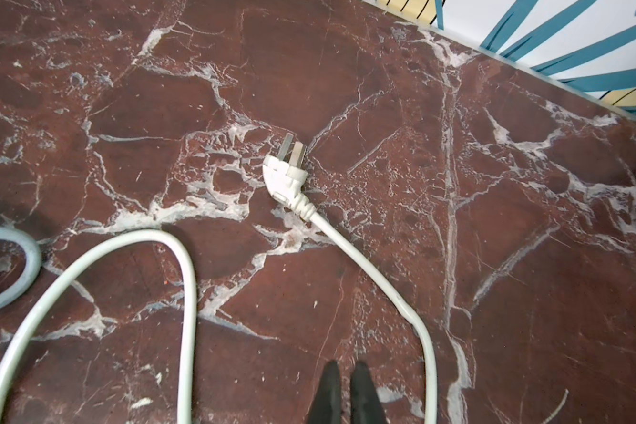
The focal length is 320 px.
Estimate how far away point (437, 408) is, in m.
0.22
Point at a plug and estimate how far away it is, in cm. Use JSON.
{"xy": [282, 173], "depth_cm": 23.7}
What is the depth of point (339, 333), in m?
0.23
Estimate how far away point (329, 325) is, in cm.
22.8
